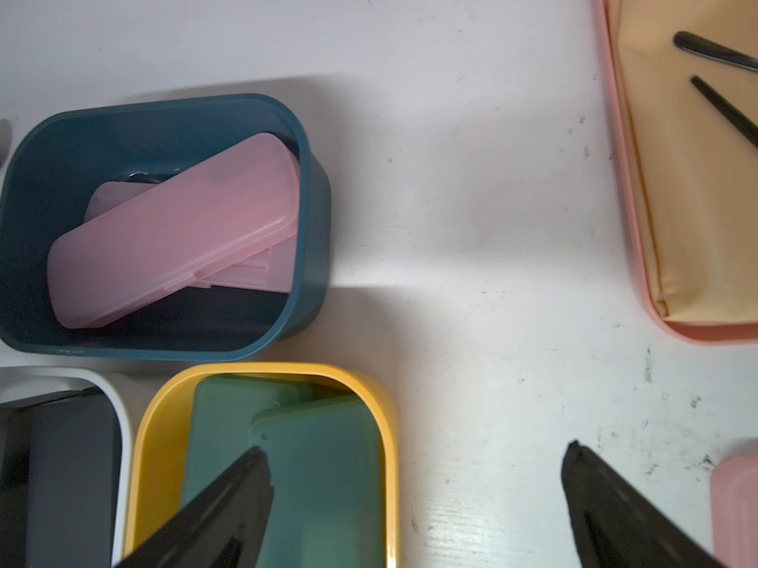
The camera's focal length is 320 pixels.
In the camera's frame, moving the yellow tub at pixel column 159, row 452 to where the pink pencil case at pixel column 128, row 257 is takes 6 centimetres to the left, 12 centimetres up and 4 centimetres forward.
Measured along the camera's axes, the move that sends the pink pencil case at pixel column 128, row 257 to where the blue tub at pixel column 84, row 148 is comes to 5 centimetres to the left, 8 centimetres up and 1 centimetre forward.
